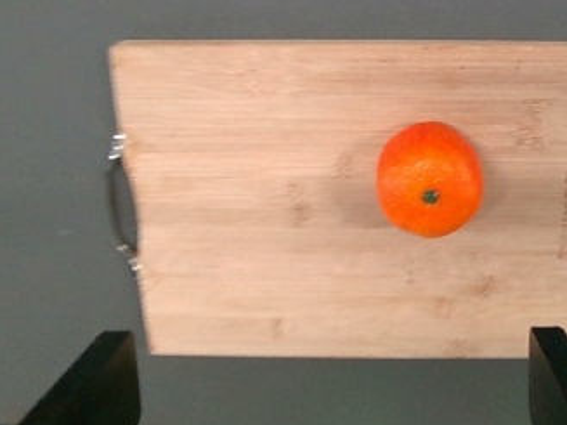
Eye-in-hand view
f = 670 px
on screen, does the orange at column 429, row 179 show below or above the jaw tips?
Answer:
The orange at column 429, row 179 appears above the jaw tips in the photo.
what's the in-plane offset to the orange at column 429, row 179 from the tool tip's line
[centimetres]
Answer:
Roughly 4.0 cm to the right and 0.6 cm up.
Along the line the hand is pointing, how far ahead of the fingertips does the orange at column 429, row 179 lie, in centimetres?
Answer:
23.4 cm along the approach axis.
